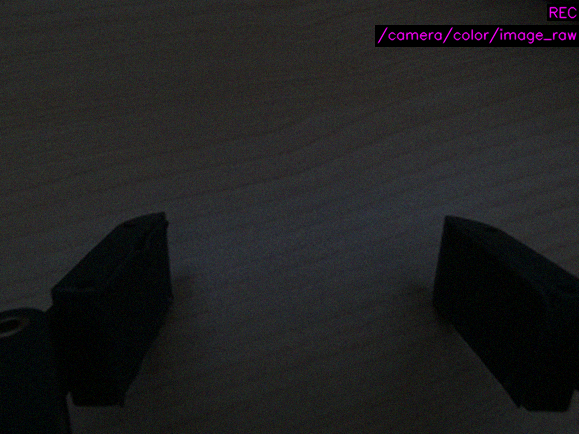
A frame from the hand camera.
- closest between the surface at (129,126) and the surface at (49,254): the surface at (49,254)
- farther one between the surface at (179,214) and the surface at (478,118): the surface at (478,118)
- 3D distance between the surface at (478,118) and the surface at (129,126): 12.1 cm
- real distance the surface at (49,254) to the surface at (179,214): 3.8 cm
